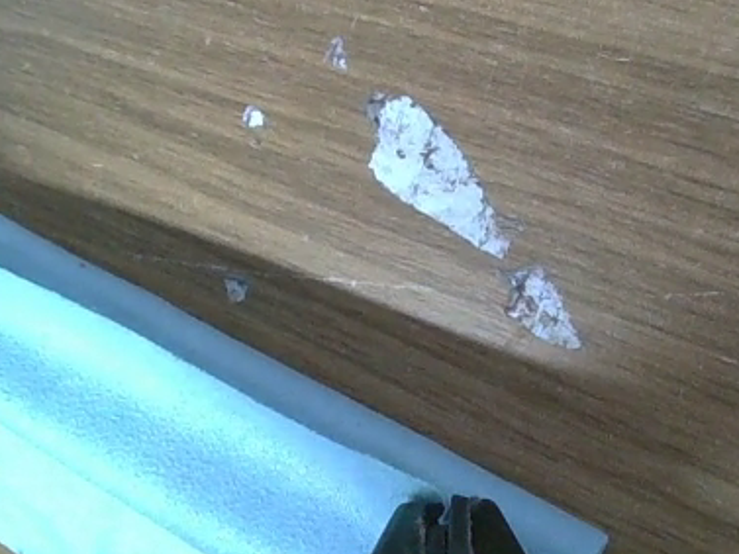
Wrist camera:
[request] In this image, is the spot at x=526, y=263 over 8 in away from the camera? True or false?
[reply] false
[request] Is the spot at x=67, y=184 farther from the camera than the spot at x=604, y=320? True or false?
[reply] true
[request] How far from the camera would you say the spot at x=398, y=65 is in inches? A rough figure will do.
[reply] Maybe 4 in.
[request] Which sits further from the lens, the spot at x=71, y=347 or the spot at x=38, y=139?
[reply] The spot at x=38, y=139 sits farther back.
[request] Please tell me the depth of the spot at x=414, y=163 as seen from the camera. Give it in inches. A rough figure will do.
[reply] Around 4 in.
